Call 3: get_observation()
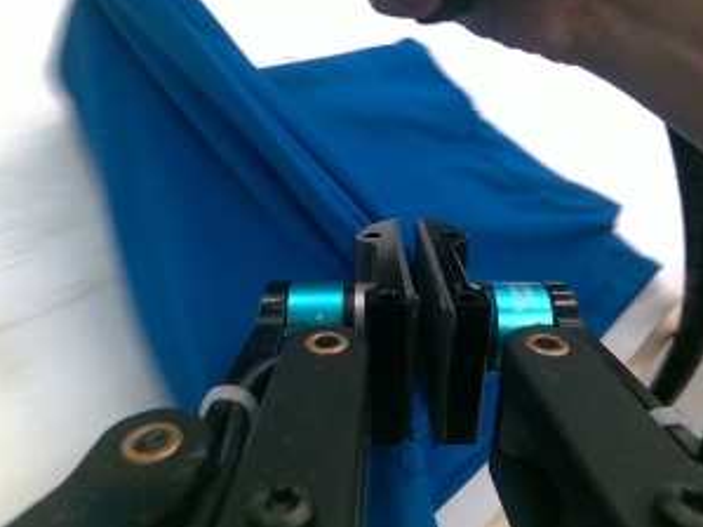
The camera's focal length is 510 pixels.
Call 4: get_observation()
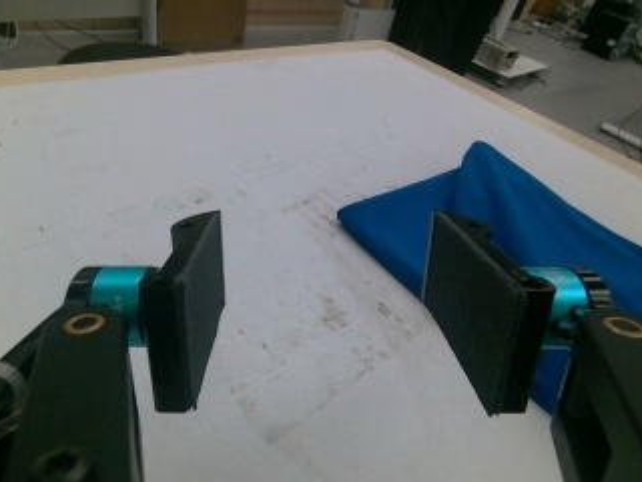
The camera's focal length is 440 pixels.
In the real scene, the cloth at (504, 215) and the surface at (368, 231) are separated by 117 millimeters, point to point.
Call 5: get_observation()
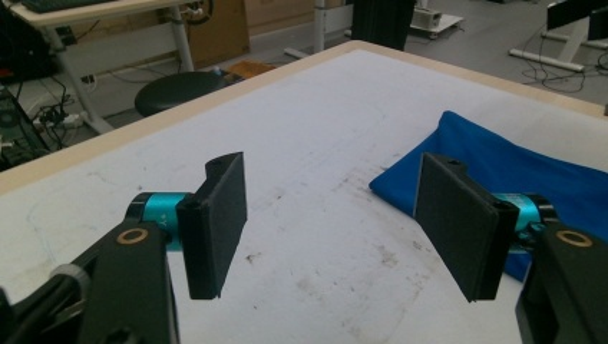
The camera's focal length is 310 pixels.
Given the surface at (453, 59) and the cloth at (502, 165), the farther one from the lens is the surface at (453, 59).
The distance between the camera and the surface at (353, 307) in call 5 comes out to 232 millimeters.
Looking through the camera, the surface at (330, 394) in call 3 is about 65 millimeters away.
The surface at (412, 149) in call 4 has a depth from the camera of 412 millimeters.
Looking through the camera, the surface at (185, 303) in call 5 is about 233 millimeters away.
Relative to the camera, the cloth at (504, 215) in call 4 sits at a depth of 339 millimeters.
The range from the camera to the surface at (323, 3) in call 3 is 368 millimeters.
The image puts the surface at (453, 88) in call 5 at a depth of 517 millimeters.
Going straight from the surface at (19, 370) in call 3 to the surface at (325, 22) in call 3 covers 290 millimeters.
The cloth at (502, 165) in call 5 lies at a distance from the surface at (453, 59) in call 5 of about 2349 millimeters.
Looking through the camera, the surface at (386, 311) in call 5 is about 229 millimeters away.
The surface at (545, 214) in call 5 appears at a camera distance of 81 millimeters.
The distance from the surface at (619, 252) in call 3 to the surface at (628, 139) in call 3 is 148 millimeters.
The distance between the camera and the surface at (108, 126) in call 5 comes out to 1560 millimeters.
